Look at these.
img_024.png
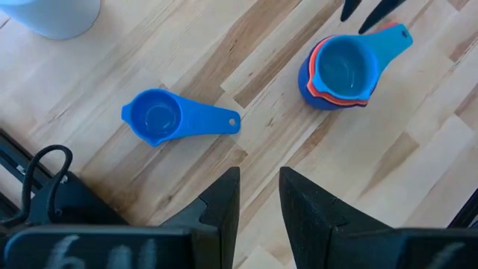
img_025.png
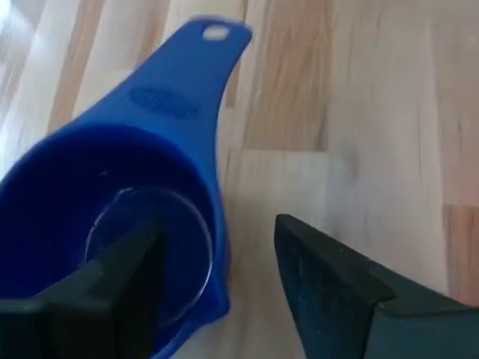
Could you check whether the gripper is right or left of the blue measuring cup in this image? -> right
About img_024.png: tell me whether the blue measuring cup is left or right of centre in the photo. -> right
